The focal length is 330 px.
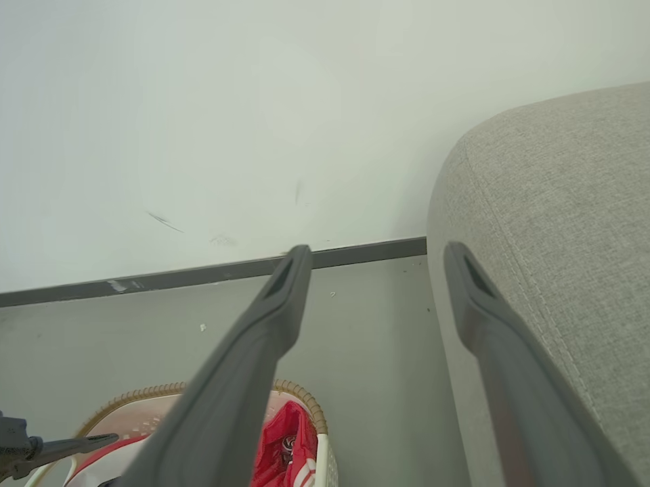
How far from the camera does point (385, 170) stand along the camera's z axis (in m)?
0.488

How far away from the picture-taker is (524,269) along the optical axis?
17.6cm

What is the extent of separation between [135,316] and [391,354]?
51.7cm

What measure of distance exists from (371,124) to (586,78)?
0.264 meters

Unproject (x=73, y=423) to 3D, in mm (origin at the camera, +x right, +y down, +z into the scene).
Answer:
(-402, 287, 538)

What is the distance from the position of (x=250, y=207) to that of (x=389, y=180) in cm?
22.4

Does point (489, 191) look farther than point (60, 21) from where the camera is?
No

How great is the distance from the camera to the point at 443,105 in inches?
16.40

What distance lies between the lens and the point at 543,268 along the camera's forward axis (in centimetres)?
16.7

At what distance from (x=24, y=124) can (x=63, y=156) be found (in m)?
0.056

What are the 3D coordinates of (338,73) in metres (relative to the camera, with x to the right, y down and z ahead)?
(0.017, -0.200, 0.406)

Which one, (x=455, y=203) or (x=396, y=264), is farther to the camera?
(x=396, y=264)

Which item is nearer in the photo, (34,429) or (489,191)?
(489,191)

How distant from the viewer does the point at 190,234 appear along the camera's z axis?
0.603 meters

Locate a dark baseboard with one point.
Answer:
[197, 275]

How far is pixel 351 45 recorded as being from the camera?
385 mm

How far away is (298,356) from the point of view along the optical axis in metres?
0.535

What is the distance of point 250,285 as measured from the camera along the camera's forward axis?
0.672 m
